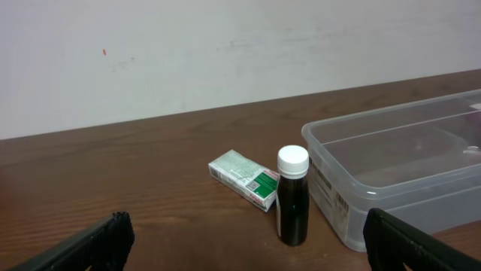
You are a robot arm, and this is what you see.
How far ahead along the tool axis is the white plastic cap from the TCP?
12.6 cm
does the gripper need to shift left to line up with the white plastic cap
nope
